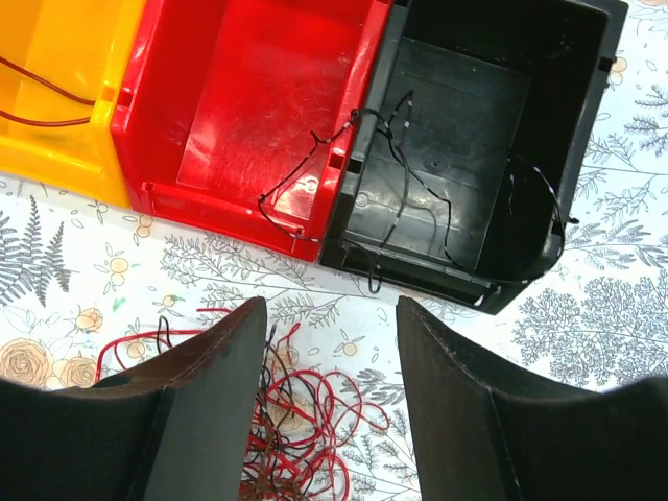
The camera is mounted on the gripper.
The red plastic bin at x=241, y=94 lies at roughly 11.2 inches from the camera.
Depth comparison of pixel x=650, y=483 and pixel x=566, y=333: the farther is pixel x=566, y=333.
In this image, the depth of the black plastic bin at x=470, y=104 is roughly 11.3 inches.
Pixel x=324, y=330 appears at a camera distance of 11.5 inches.
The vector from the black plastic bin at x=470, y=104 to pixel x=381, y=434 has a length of 9.5 inches.
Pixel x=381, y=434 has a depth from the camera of 11.6 inches.
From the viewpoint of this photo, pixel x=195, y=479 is 3.0 inches away.
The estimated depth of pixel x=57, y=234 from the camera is 11.2 inches.
